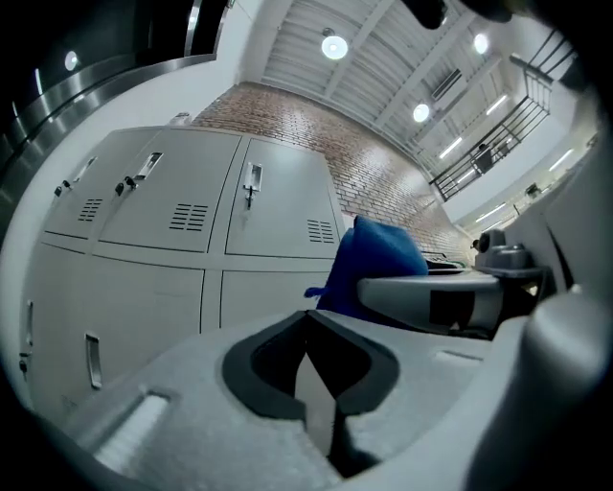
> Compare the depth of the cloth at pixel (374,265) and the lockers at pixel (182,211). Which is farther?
lockers
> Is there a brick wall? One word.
Yes
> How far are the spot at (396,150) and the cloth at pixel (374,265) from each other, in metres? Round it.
4.9
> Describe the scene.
A wide-angle view looks past a grey gripper with dark jaw pads towards a bank of pale metal cabinets with keys in some locks. A blue item sits to the right of the cabinets, with a brick wall behind. Overhead there is a white ceiling with bright lights, and a railing lines an upper level.
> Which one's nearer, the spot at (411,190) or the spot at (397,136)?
spot at (411,190)
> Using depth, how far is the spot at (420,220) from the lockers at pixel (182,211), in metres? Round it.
2.5
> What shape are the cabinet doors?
The cabinet doors are rectangular.
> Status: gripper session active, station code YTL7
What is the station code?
The station code is YTL7.
